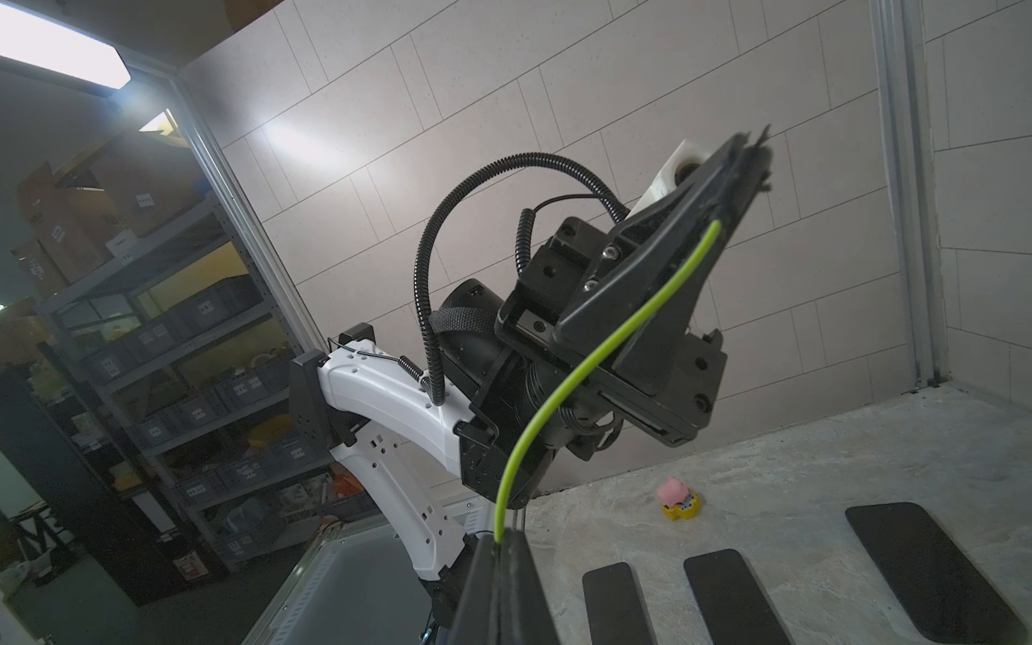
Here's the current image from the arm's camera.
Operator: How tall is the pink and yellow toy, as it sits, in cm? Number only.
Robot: 4.1
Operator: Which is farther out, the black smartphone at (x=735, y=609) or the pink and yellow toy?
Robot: pink and yellow toy
